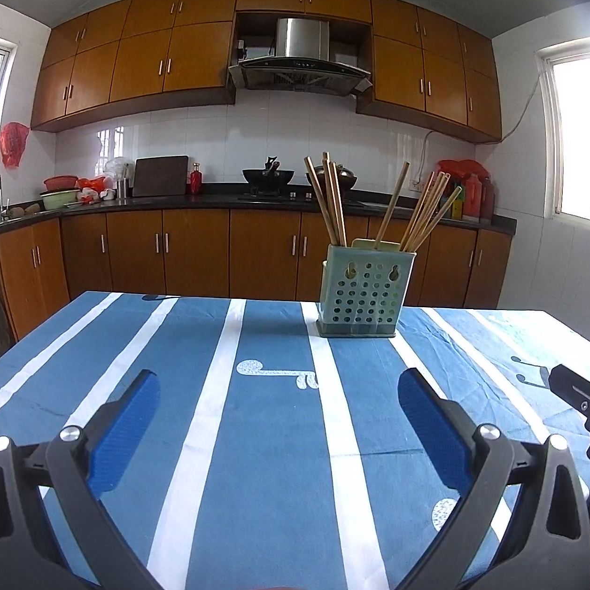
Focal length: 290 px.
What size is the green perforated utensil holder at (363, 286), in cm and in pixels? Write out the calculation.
Real size: about 15.2 cm
Edges: (361, 337), (371, 240)
Size in the image = sqrt((371 - 361)^2 + (337 - 240)^2) = 98 px
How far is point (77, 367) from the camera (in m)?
0.297
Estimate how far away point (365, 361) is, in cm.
37.4
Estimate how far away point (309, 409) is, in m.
0.284
